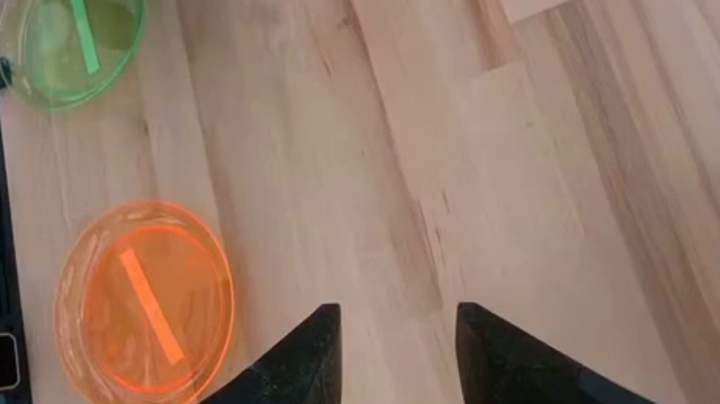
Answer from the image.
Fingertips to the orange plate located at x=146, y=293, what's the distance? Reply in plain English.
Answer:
It's 0.320 meters.
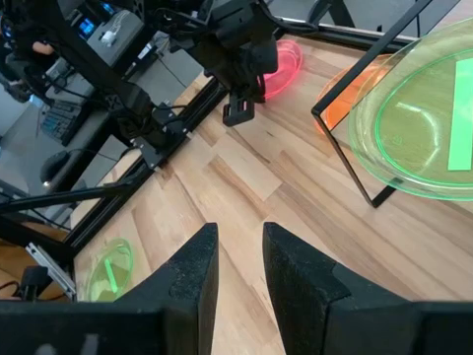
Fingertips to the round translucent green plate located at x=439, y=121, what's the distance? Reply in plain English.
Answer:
It's 0.201 meters.
